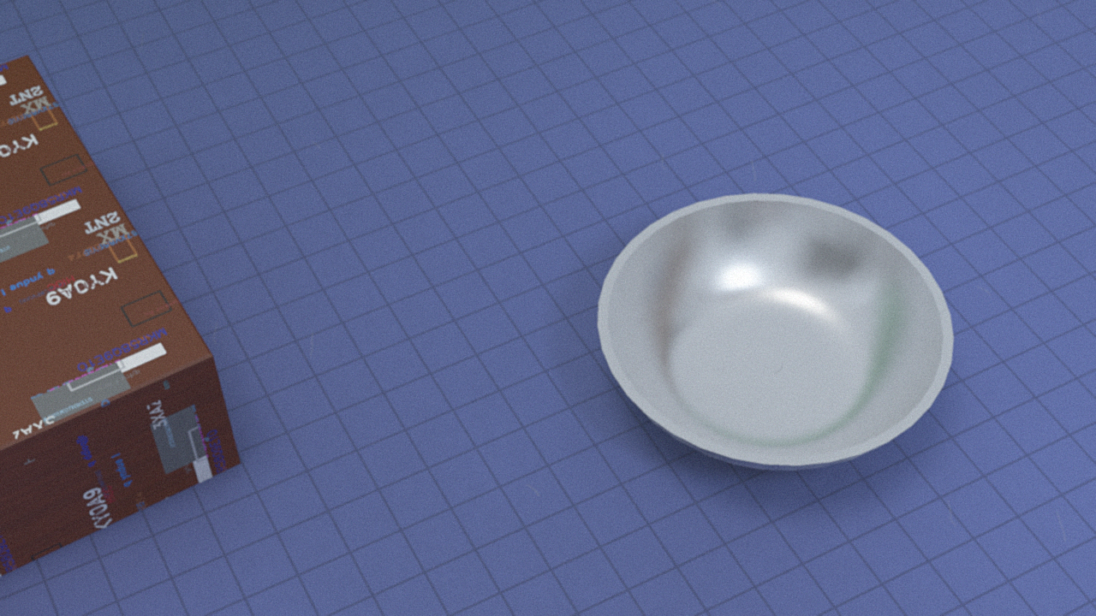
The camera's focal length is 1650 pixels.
> I need to know: is the surface at (28, 448) nearer the camera than the surface at (188, 291) is? Return a boolean.
true
> The surface at (110, 173): how much farther than the surface at (19, 273)? Measure in mm.
101
> Depth to the surface at (50, 447), please. Measure in mm.
442
> Say the depth of the bowl at (775, 331). Measure in mm.
519
